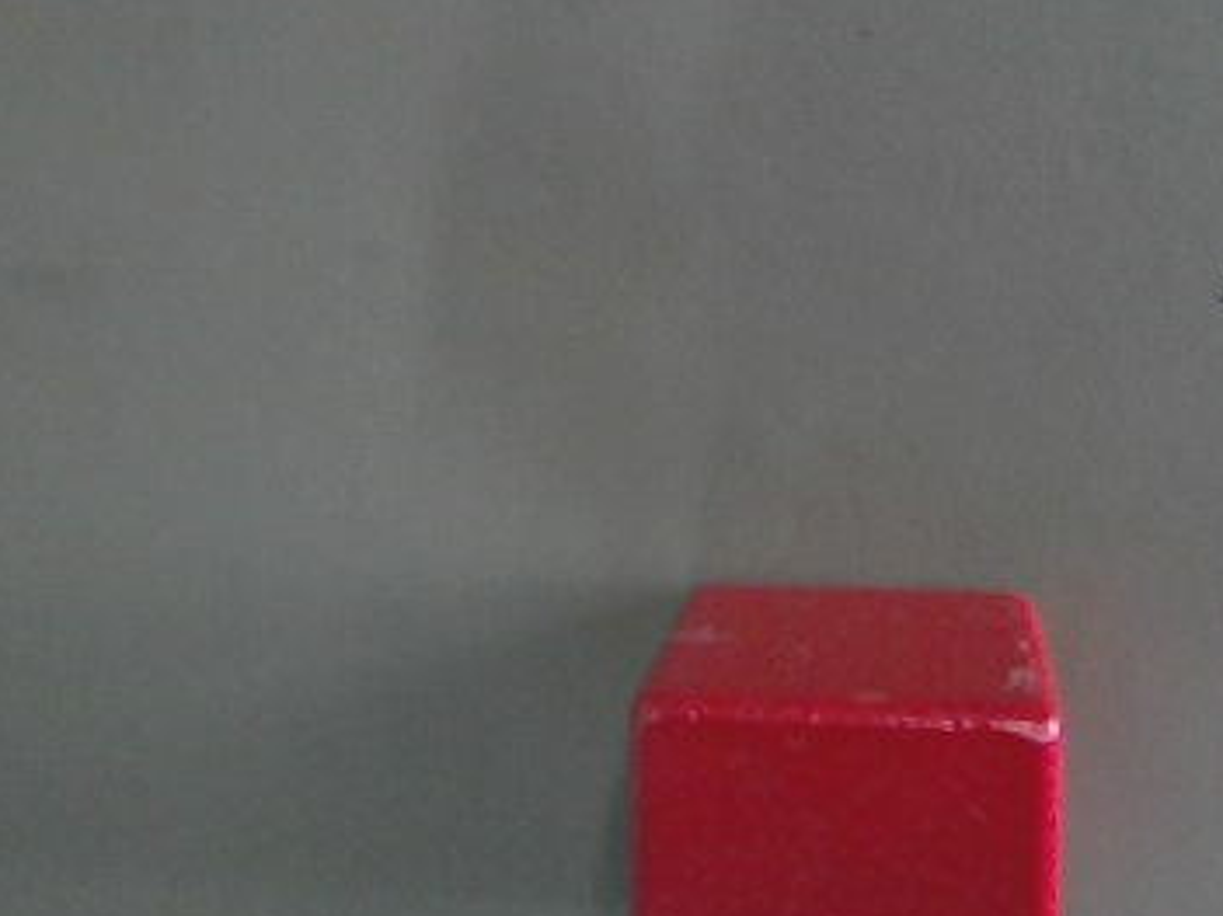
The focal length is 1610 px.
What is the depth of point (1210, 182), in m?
0.22
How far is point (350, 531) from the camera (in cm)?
23.3
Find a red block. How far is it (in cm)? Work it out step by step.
Location: (844, 747)
Opposite edges: (635, 844), (1060, 844)
Size in the image = 1060 - 635 = 425 px
Real size ~ 4.8 cm
Depth = focal length * real size / size in the image = 1610 * 4.8 / 425 = 18.2 cm
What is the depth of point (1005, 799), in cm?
17.9
